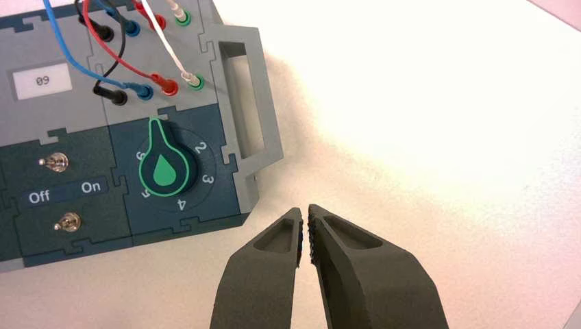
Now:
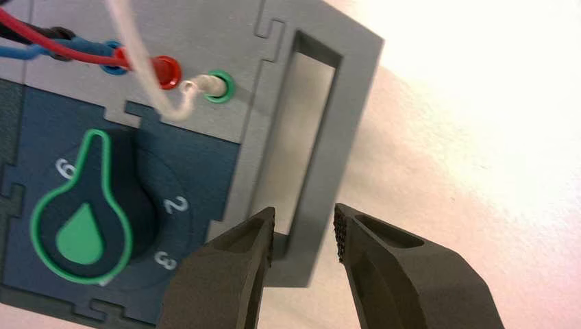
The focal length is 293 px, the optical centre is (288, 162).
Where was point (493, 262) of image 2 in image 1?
[413, 226]
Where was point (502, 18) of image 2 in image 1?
[401, 79]
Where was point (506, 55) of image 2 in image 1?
[406, 99]
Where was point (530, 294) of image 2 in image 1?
[439, 247]
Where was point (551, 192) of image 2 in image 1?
[442, 179]
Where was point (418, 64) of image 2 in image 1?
[357, 104]
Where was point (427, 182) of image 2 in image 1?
[368, 174]
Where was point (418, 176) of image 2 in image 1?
[361, 170]
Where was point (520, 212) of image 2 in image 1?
[426, 192]
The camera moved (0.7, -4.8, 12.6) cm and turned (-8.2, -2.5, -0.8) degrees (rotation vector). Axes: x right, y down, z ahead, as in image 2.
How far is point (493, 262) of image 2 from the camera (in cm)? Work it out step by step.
In image 1: (413, 226)
Lens distortion: small
Corrected for the turn = (413, 226) rotated by (8.2, 2.5, 0.8) degrees = (425, 186)
Disparity in y = 186 - 262 = -76 px
Pixels from centre = 186 - 162 = 24 px
Depth = (focal length * move down - pixels from centre * move ahead) / disparity = (293 * (-4.8) - 24 * 12.6) / (-76) = (-1406.4 - 302.4) / (-76) = -1708.8 / (-76) = 22.5 cm
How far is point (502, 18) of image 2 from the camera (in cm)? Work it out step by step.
In image 1: (401, 79)
Lens distortion: small
Corrected for the turn = (401, 79) rotated by (8.2, 2.5, 0.8) degrees = (424, 31)
Disparity in x = 424 - 502 = -78 px
Pixels from centre = 424 - 288 = 136 px
Depth = (focal length * move right - pixels from centre * move ahead) / disparity = (293 * 0.7 - 136 * 12.6) / (-78) = (205.1 - 1713.6) / (-78) = -1508.5 / (-78) = 19.3 cm
